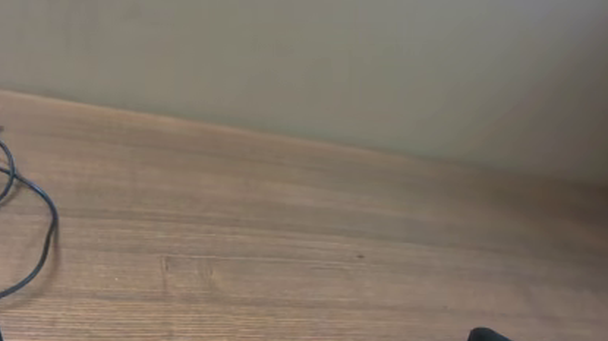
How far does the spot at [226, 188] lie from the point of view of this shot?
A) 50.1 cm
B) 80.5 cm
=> A) 50.1 cm
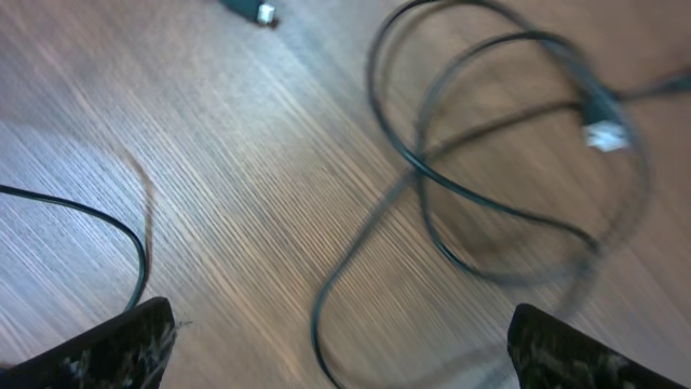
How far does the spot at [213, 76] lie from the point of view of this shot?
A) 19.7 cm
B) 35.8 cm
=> A) 19.7 cm
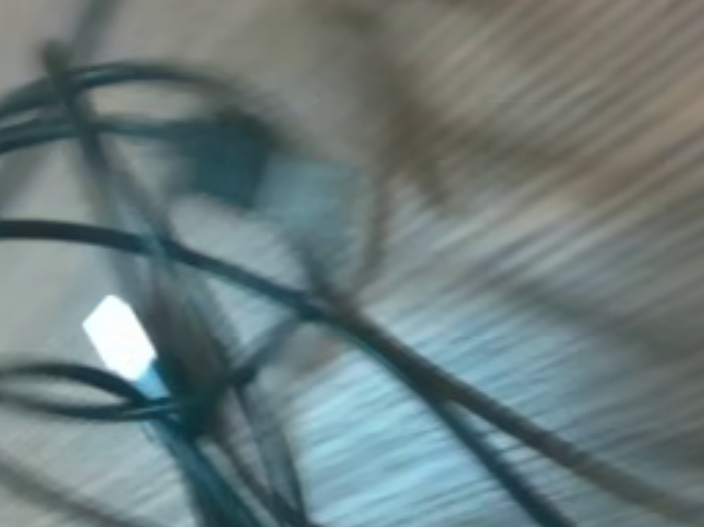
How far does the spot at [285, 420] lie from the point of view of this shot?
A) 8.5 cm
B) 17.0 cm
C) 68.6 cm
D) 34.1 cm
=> B) 17.0 cm
